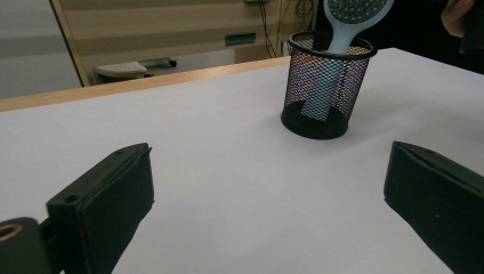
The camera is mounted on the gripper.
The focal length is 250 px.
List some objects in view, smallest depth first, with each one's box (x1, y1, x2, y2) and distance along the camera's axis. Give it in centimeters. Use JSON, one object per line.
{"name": "black mesh pen holder", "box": [281, 32, 377, 139], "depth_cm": 24.8}
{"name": "light blue hairbrush", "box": [301, 0, 394, 121], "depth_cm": 25.6}

